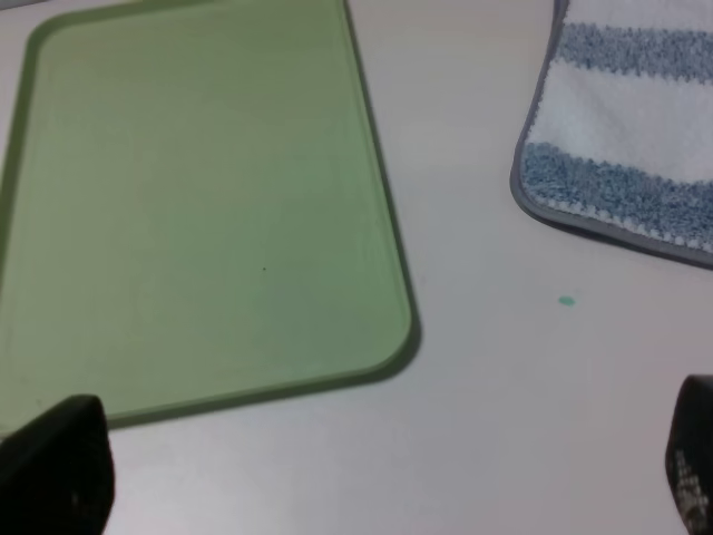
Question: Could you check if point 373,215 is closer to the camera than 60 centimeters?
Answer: Yes

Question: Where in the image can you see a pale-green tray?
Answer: 202,223

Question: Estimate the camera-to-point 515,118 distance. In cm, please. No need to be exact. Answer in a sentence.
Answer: The z-distance from the camera to point 515,118 is 49 centimeters.

